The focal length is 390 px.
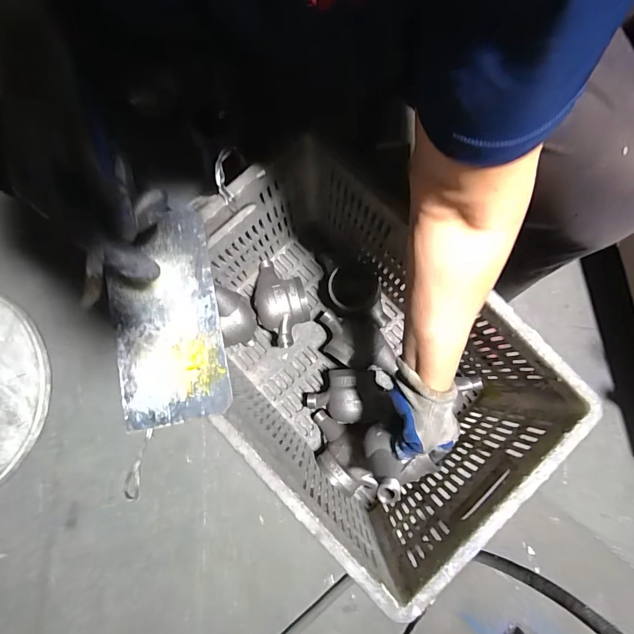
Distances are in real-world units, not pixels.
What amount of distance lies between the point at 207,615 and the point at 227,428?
1.365 ft

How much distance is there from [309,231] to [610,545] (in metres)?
0.74

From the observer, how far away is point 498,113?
20.3 cm

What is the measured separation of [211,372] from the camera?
0.42 m

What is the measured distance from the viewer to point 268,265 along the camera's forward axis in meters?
0.70

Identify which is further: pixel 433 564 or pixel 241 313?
pixel 241 313

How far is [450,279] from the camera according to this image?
34.0 centimetres

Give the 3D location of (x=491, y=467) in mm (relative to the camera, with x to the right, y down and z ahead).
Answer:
(213, 184, 470)

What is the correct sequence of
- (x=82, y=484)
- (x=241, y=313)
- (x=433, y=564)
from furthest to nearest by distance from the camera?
(x=82, y=484) > (x=241, y=313) > (x=433, y=564)

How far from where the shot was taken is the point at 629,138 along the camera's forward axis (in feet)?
0.87

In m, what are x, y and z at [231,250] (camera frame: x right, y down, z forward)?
(-0.124, -0.097, 0.561)

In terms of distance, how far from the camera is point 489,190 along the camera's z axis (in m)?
0.27

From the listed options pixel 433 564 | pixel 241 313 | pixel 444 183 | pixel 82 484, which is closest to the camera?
pixel 444 183

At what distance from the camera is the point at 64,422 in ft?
2.25

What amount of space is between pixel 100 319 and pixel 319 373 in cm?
42.3

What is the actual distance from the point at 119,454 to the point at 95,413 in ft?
0.28

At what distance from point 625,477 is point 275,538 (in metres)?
0.60

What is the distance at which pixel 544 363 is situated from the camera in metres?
0.43

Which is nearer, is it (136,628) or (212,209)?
(212,209)

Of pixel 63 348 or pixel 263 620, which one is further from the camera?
pixel 63 348

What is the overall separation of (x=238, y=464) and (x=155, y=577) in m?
0.22

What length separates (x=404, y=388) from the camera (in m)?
0.41

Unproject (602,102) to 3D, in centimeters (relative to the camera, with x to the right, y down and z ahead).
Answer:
(19.9, -15.0, 26.9)
